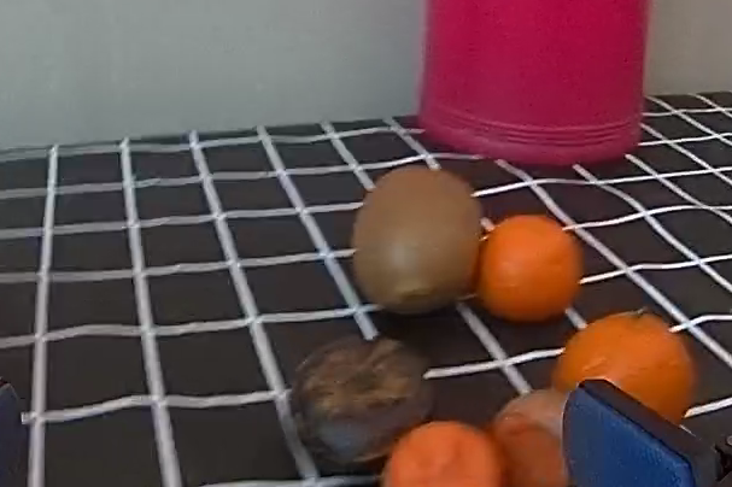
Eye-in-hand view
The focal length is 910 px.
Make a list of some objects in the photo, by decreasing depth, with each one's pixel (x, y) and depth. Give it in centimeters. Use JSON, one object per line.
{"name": "brown round fruit", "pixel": [417, 232], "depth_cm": 31.3}
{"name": "orange fruit", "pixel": [530, 268], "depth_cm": 30.9}
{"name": "dark brown round fruit", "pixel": [352, 398], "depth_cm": 24.2}
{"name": "orange fruit", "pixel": [639, 353], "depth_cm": 23.8}

